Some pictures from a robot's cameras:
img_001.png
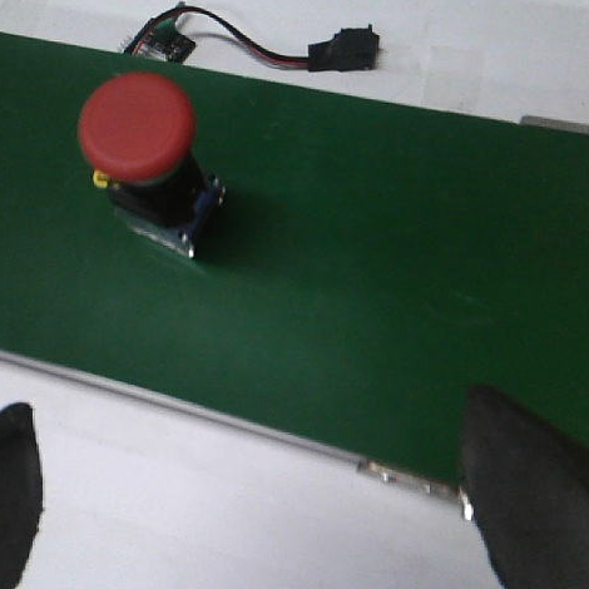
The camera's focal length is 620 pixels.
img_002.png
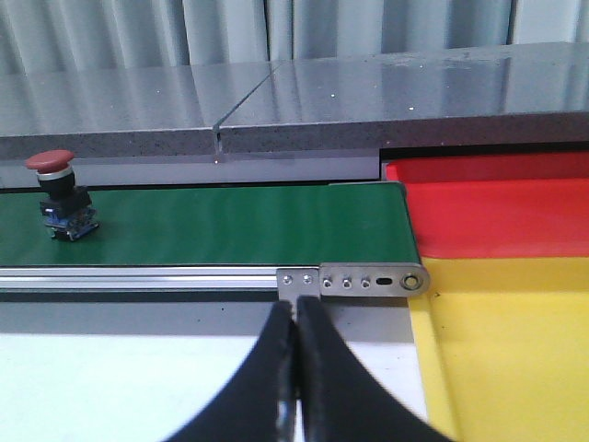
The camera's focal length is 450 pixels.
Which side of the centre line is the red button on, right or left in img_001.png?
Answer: left
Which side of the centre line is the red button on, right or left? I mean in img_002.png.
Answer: left
